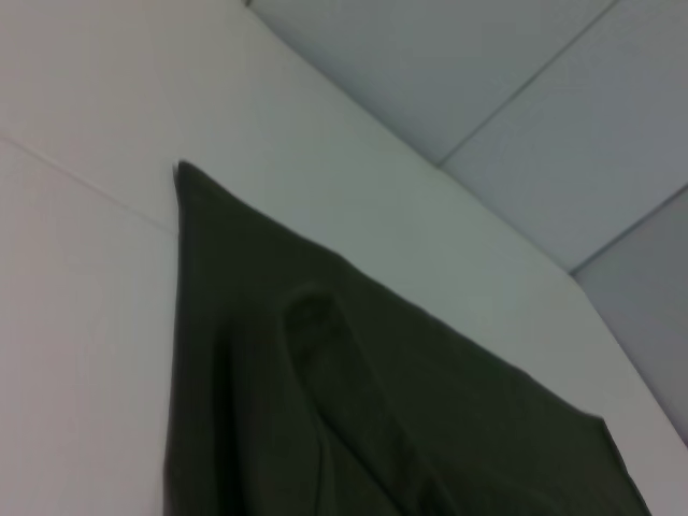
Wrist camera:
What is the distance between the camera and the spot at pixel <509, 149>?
107.5 cm
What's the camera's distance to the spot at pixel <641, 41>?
99.0 cm
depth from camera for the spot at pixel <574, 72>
100.7 cm
